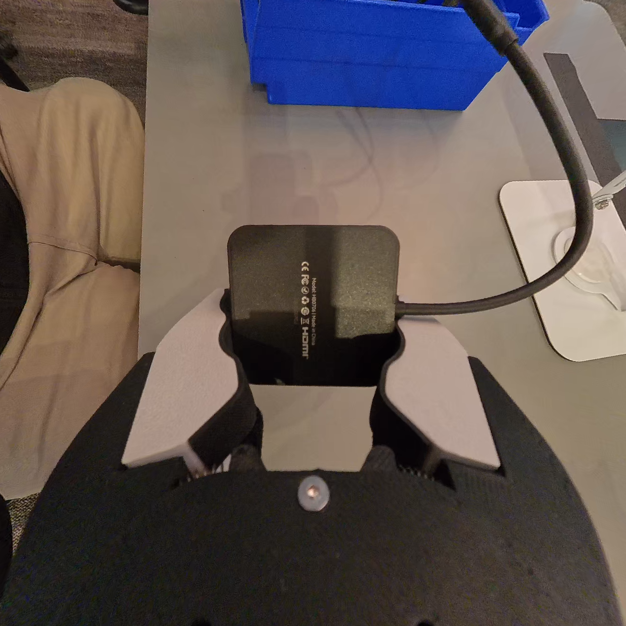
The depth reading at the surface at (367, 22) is 9.5 inches.
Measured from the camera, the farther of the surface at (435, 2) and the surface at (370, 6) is the surface at (435, 2).
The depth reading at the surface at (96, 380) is 9.6 inches.
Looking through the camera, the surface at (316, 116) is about 12.6 inches away.
